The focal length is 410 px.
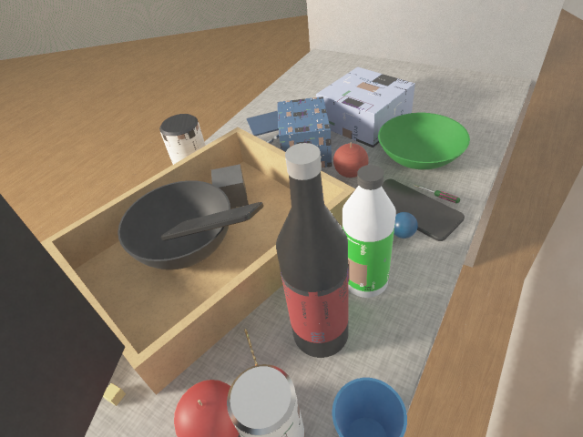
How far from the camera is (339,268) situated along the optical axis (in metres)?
0.41

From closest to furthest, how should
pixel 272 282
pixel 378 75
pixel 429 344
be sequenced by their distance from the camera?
1. pixel 429 344
2. pixel 272 282
3. pixel 378 75

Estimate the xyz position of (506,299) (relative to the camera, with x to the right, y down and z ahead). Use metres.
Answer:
(0.721, 0.274, 1.365)

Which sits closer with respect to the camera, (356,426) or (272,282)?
(356,426)

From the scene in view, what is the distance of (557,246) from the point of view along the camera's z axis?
1008 mm

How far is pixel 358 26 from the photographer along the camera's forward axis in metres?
1.10

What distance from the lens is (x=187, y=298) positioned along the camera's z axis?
61.7 cm

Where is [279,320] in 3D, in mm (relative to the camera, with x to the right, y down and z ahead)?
(-18, 145, 578)

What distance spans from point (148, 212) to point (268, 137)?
1.078 feet

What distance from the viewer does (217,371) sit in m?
0.53

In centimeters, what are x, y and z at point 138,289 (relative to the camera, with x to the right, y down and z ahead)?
(-24.0, 11.1, 63.9)

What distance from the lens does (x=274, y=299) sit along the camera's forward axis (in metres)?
0.60

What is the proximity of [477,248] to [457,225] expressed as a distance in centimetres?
82.9

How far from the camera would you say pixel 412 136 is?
0.83m

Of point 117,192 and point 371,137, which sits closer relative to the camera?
point 371,137

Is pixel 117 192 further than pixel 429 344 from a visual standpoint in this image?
Yes

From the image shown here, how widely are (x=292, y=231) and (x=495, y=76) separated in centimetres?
85.5

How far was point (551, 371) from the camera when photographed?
67.3 cm

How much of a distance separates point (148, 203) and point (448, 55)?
0.82m

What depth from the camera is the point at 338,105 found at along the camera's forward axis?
0.84 meters

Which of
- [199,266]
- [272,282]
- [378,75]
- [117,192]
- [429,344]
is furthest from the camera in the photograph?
[117,192]

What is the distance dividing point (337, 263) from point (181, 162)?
443 millimetres

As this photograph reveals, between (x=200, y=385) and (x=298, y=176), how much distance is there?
27.1 cm
